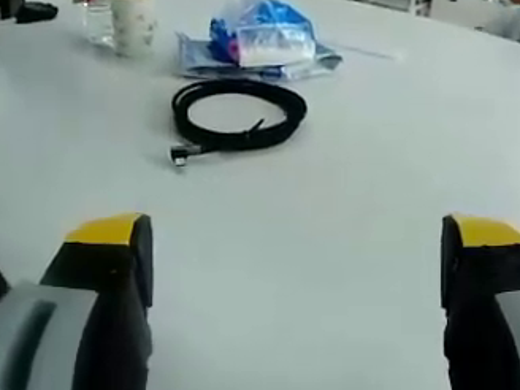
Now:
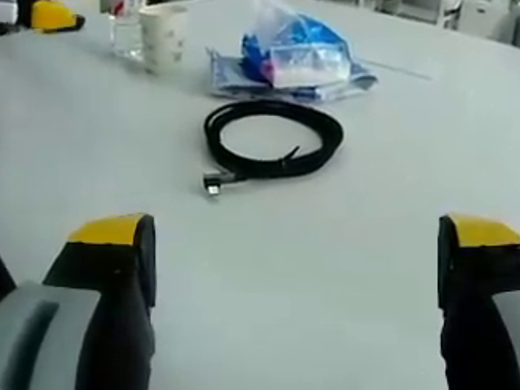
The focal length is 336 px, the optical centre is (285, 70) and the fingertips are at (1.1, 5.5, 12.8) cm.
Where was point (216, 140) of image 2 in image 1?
[183, 116]
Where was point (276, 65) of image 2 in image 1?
[242, 45]
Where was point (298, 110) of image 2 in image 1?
[264, 87]
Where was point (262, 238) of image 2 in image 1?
[228, 207]
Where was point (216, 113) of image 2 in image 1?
[184, 91]
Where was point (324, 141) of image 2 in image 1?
[288, 115]
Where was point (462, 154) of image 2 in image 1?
[431, 131]
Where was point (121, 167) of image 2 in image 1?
[93, 144]
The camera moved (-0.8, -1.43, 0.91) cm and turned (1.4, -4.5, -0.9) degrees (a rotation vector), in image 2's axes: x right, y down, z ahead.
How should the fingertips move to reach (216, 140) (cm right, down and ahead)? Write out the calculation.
Match in image 1: (183, 116)
Lens distortion: small
Without the rotation = (183, 116) rotated by (-1.4, 4.5, 0.9) degrees = (210, 122)
Disparity in y = 122 - 140 = -18 px
Pixels from centre = 122 - 70 = 52 px
Depth = (focal length * move down - pixels from centre * move ahead) / disparity = (336 * (-1.43) - 52 * 0.91) / (-18) = (-480.48 - 47.32) / (-18) = -527.8 / (-18) = 29.3 cm
Right of the camera ≈ -6.2 cm
Down from the camera ≈ 6.3 cm
From the fingertips = (right, down, depth) - fingertips = (-6.2, 6.3, 29.3) - (1.1, 5.5, 12.8) = (-7.3, 0.8, 16.5) cm
Between the fingers? no
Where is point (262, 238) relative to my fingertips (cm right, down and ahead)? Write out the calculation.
Match in image 1: (228, 207)
Lens distortion: too large to triangulate
Estimated depth ≈ 20.1 cm
Right of the camera ≈ -1.5 cm
Down from the camera ≈ 11.1 cm
From the fingertips = (right, down, depth) - fingertips = (-1.5, 11.1, 20.1) - (1.1, 5.5, 12.8) = (-2.6, 5.6, 7.3) cm
Between the fingers? no
